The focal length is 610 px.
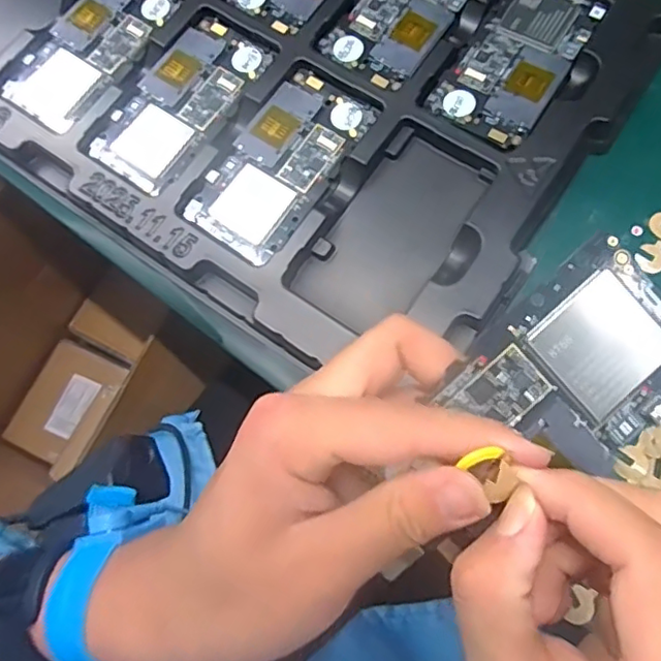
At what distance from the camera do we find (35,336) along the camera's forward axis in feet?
3.044

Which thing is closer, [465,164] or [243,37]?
[465,164]

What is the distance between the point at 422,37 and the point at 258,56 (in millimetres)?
112

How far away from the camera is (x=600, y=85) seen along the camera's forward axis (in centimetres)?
35.0

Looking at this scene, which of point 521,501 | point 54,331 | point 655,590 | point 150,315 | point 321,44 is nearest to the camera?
point 655,590

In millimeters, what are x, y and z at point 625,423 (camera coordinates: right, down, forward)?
(111, 34, 223)

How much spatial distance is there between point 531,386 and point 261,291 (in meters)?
0.180

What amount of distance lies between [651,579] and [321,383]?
0.406 ft

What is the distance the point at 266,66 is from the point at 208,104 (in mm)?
47

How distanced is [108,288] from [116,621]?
83.2 cm

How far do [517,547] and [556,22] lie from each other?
0.336m

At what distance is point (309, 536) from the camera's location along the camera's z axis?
0.209 metres

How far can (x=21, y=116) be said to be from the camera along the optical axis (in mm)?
406

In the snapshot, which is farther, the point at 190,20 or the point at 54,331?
the point at 54,331

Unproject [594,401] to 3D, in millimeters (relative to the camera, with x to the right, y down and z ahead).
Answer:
(98, 25, 220)

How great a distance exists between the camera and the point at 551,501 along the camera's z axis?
0.191 meters

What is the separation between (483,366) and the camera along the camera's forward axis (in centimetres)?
22.2

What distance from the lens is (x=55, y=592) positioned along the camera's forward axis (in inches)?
10.14

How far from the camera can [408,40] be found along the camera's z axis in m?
0.384

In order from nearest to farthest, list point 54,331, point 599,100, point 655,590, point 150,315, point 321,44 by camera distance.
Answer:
point 655,590
point 599,100
point 321,44
point 54,331
point 150,315

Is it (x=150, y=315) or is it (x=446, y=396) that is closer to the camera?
(x=446, y=396)

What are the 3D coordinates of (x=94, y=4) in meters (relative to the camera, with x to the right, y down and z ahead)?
(-0.167, -0.235, 0.425)

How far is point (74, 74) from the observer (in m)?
0.417
